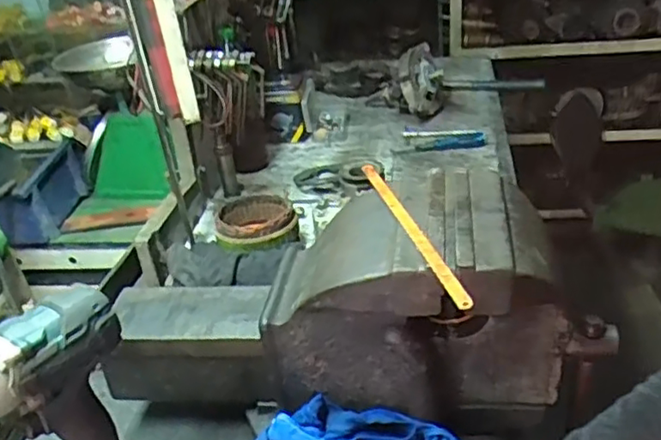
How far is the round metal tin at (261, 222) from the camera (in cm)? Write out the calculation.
Opposite edges: (215, 226), (298, 217)
Physical size ≈ 13.7 cm
Size in pixels = sqrt((298 - 215)^2 + (226 - 217)^2) = 83 px
Focal length ≈ 630 px
Depth = focal length * physical size / size in pixels = 630 * 13.7 / 83 = 104.0 cm
